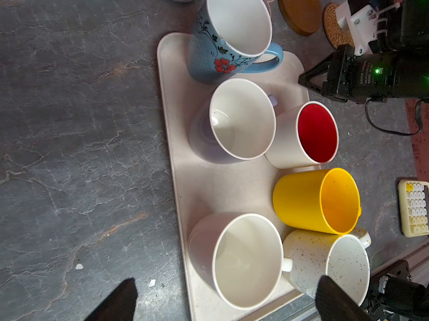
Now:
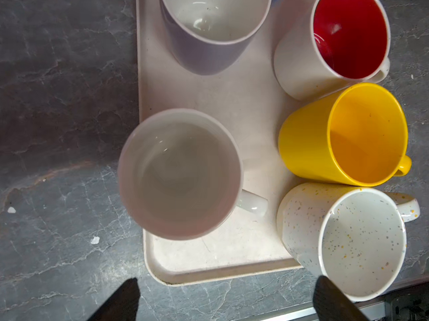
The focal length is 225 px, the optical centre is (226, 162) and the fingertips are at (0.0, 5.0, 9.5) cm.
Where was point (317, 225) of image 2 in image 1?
[322, 267]
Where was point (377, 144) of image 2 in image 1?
[342, 201]
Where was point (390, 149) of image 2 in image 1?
[350, 205]
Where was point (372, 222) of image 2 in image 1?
[345, 252]
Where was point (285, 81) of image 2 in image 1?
[273, 158]
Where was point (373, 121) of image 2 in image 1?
[337, 187]
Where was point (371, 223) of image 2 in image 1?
[345, 253]
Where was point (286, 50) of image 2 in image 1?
[275, 143]
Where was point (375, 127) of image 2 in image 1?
[339, 190]
